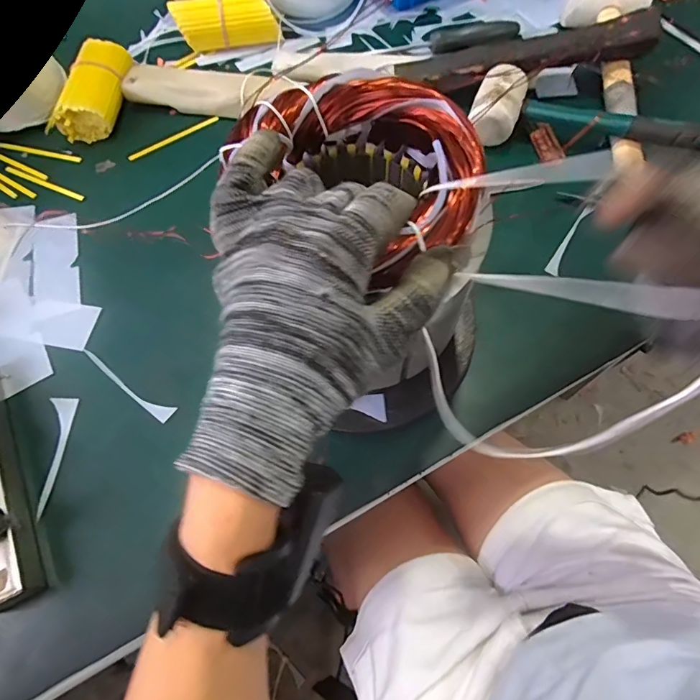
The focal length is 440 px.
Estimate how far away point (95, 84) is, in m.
0.476
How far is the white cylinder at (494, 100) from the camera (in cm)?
45.5
